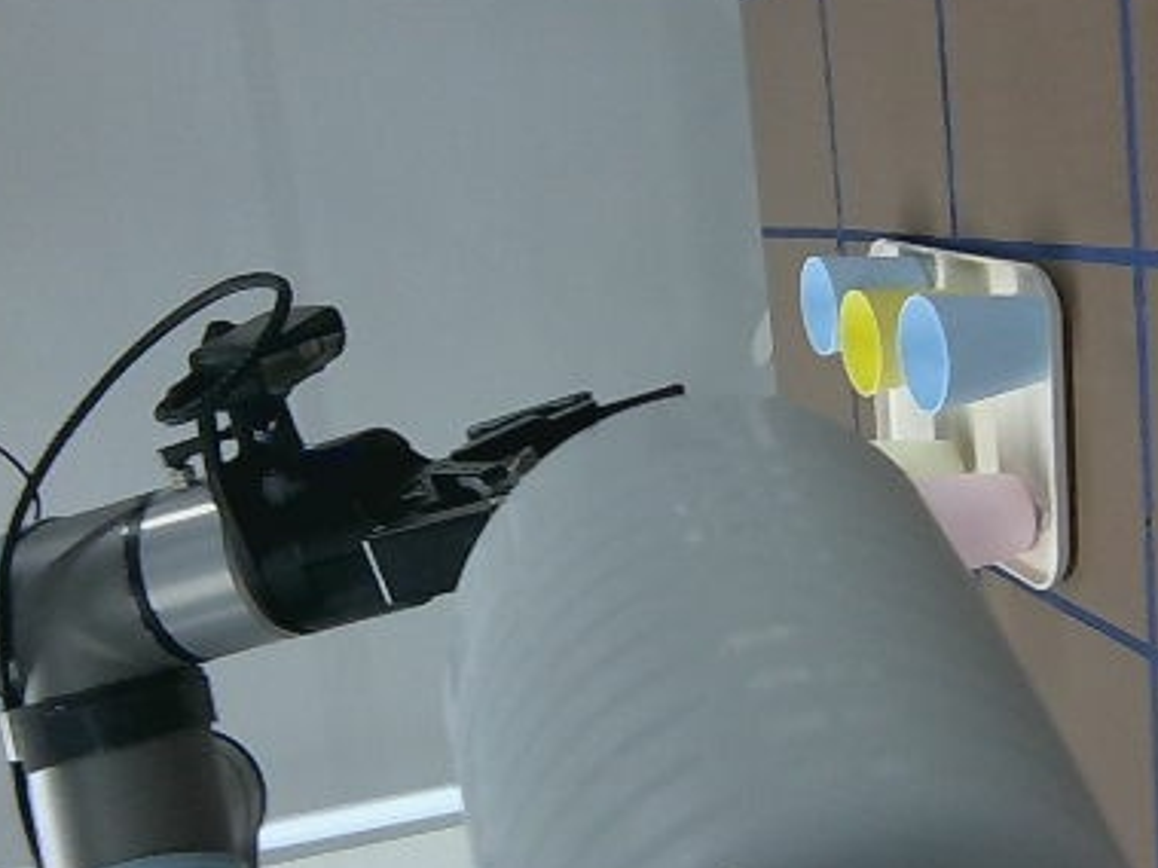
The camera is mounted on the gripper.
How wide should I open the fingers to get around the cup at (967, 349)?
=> Approximately 65 millimeters.
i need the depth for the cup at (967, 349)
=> Approximately 869 millimeters.
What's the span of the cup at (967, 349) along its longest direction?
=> Approximately 99 millimeters.
